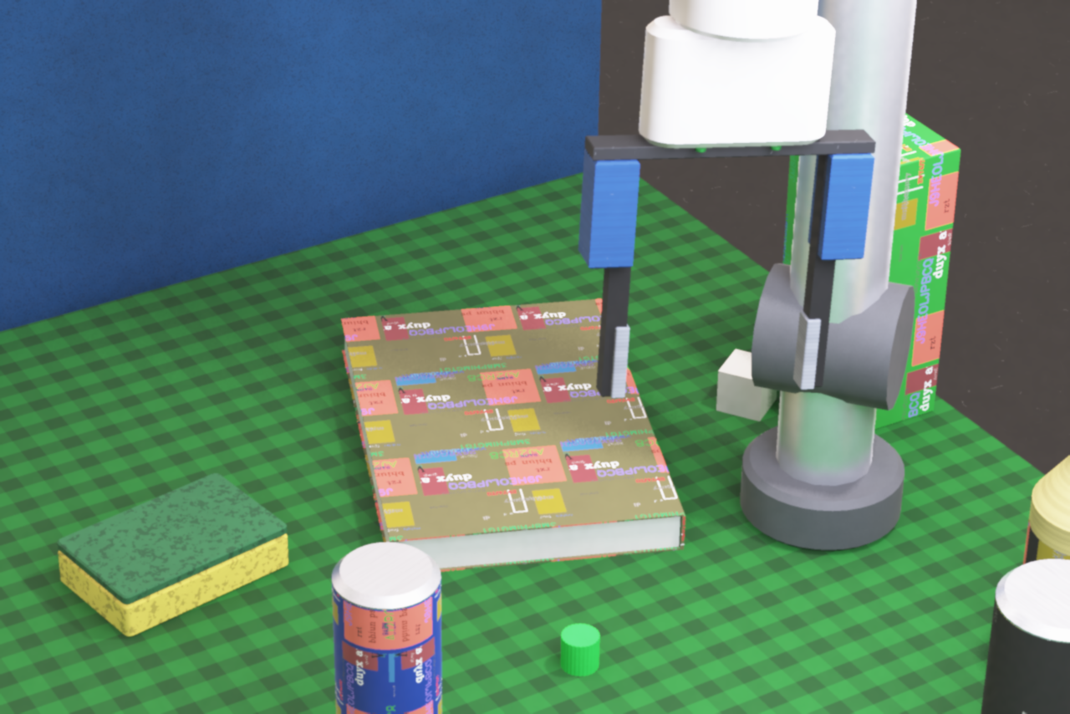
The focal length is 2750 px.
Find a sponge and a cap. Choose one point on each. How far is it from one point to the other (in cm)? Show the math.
Sponge: at (172, 553), depth ≈ 152.3 cm
Cap: at (579, 650), depth ≈ 147.0 cm
Offset across the image ≈ 23.0 cm
Depth offset = 152.3 - 147.0 = 5.3 cm
Distance = √(offset across the image² + depth offset²) = √(23.0² + 5.3²) = 23.6 cm
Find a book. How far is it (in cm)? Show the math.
Position in the image: (506, 438)
Opposite edges: (362, 447), (649, 421)
Span in pixels = √((649 - 362)² + (447 - 421)²) = 288 px
Real span ≈ 17.3 cm
Distance from the camera = focal length × real span / span in pixels = 2750 × 17.3 / 288 = 165.2 cm
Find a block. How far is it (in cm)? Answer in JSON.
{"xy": [741, 389], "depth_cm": 169.3}
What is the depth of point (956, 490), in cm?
163.7
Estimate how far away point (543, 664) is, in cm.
148.8
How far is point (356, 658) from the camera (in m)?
1.333
